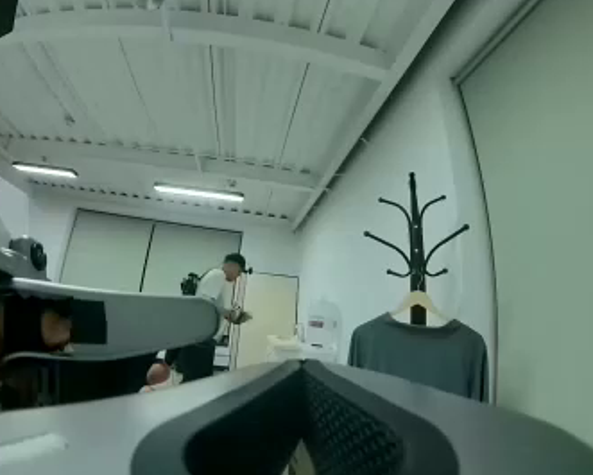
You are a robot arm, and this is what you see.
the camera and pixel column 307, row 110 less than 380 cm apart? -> Yes
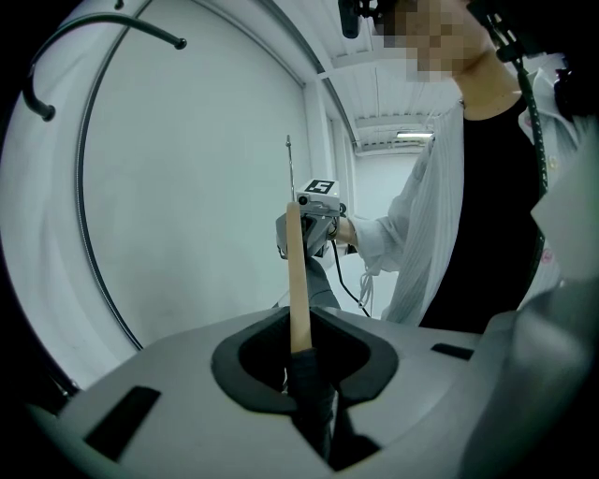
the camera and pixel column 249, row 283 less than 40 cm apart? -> No
